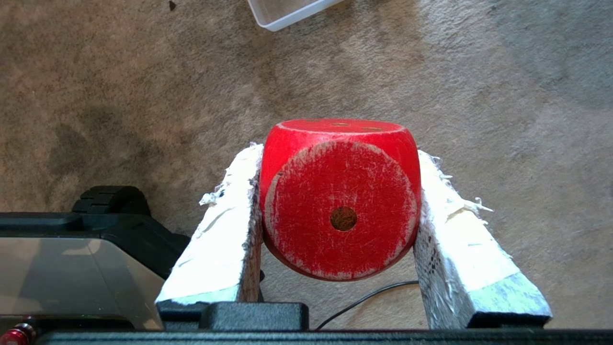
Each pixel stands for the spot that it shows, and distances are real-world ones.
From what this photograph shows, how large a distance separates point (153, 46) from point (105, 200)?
0.271 meters

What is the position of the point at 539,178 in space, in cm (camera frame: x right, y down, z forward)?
(43.3, 0.3, 56.7)

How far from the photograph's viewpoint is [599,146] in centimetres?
55.7

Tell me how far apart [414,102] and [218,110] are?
347 mm

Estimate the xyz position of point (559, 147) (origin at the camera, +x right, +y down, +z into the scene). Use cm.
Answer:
(46.0, -5.3, 55.6)

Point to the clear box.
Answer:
(287,12)

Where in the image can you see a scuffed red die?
(341, 201)

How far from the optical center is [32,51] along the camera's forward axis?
0.533m

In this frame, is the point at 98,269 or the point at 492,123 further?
the point at 492,123

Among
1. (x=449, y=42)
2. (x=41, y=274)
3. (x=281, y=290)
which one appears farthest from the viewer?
(x=281, y=290)

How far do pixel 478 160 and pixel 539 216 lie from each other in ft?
0.565

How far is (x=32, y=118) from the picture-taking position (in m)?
0.554

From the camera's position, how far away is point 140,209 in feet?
1.781

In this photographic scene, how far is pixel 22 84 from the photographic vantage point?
1.782 feet

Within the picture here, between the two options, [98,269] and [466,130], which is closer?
[98,269]

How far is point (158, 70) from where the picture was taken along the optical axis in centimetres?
53.5

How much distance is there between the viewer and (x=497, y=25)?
0.515 m

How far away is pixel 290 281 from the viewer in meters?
0.609

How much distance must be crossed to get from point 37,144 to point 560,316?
1077 mm
